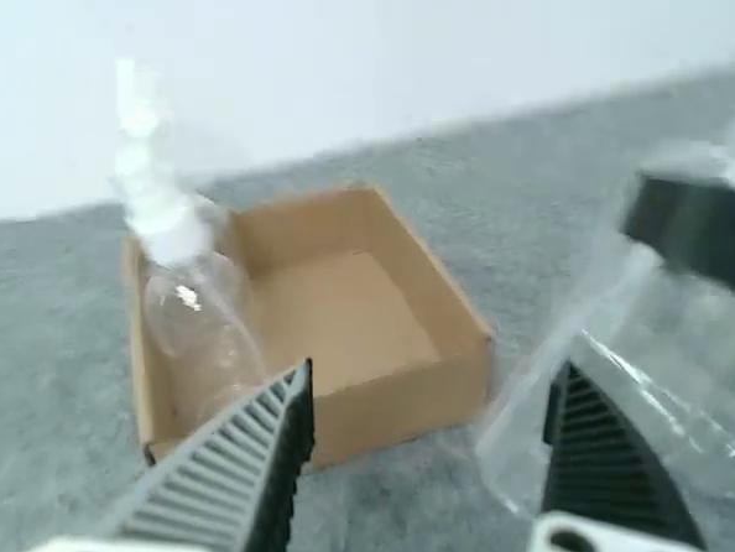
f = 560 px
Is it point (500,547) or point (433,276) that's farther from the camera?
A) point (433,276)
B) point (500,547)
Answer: A
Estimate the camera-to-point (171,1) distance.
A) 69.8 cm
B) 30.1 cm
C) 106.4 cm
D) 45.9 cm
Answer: D
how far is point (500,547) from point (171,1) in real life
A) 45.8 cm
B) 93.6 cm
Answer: A
